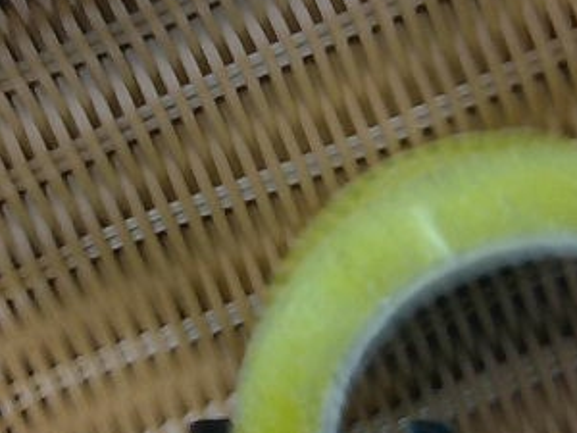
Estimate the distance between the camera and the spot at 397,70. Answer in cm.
21.0 centimeters
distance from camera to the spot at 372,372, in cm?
22.2 centimeters
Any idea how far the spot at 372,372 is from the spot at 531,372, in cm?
3.8 centimeters
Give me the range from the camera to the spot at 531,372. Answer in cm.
22.2 centimeters
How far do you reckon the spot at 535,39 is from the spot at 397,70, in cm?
3.3 centimeters
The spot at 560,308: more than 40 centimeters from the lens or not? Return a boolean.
false
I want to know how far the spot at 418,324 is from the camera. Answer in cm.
22.0 centimeters
